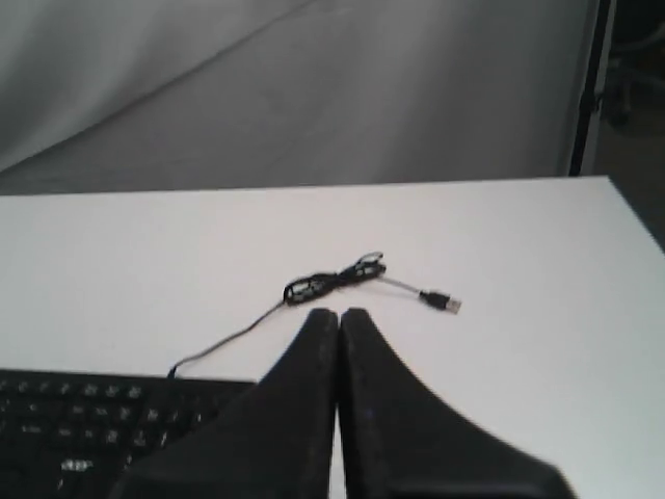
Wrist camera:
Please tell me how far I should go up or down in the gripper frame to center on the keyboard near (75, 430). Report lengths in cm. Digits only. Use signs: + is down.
+20.6
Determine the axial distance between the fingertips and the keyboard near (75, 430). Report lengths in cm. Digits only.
21.5
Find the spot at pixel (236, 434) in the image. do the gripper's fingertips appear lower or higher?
higher
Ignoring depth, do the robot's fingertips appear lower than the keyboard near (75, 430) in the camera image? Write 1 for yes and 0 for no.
0
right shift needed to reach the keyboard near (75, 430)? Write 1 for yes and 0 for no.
0
